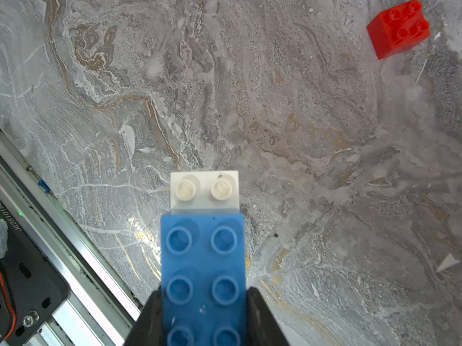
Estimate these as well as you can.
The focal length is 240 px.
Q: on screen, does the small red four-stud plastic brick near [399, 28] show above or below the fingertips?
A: Above.
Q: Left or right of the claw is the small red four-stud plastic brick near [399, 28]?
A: Right.
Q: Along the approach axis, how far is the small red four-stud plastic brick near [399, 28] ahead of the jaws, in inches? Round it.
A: 6 inches.
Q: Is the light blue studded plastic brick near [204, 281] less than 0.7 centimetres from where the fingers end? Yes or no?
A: No.
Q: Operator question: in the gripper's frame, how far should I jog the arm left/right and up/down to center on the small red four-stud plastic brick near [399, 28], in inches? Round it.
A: Right by 6 inches; up by 4 inches.
